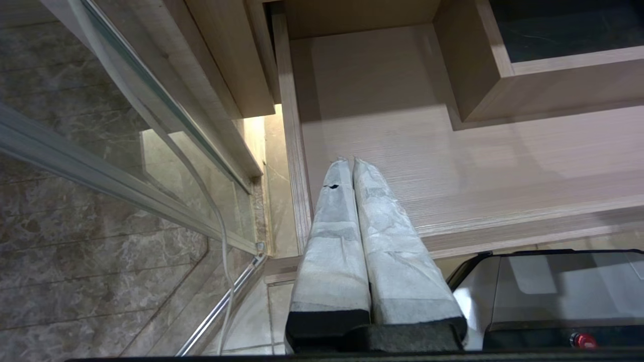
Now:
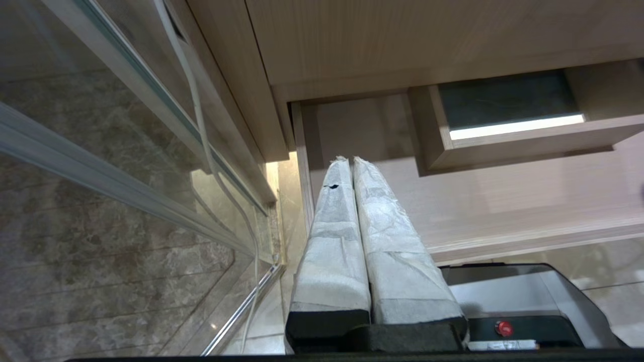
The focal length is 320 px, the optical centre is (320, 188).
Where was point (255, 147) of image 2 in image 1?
[220, 84]
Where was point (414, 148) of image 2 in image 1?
[445, 92]
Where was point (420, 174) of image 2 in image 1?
[455, 127]
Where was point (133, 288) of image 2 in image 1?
[78, 287]
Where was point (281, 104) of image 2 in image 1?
[251, 6]
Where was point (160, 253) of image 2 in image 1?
[114, 242]
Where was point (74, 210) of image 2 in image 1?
[8, 189]
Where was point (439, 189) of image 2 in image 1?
[481, 147]
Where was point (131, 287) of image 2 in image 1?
[75, 285]
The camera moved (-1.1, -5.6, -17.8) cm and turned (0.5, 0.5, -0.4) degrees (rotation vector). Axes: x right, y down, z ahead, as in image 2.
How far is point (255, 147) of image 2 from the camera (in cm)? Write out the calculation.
Match in image 1: (220, 84)
Lens distortion: small
With the camera's turn undone = (220, 84) rotated by (-0.5, -0.5, 0.4) degrees = (218, 86)
Shift in y = 86 − 147 = -61 px
Pixels from centre = 86 − 188 = -102 px
Depth = (focal length × move down − pixels from centre × move ahead) ÷ shift = (320 × (-5.6) − (-102) × (-17.8)) ÷ (-61) = (-1792 − 1815.6) ÷ (-61) = -3607.6 ÷ (-61) = 59.1 cm
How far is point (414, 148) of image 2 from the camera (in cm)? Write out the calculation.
Match in image 1: (445, 92)
Lens distortion: small
With the camera's turn undone = (445, 92) rotated by (-0.5, -0.5, 0.4) degrees = (442, 96)
Shift in y = 96 − 148 = -52 px
Pixels from centre = 96 − 188 = -92 px
Depth = (focal length × move down − pixels from centre × move ahead) ÷ shift = (320 × (-5.6) − (-92) × (-17.8)) ÷ (-52) = (-1792 − 1637.6) ÷ (-52) = -3429.6 ÷ (-52) = 66.0 cm
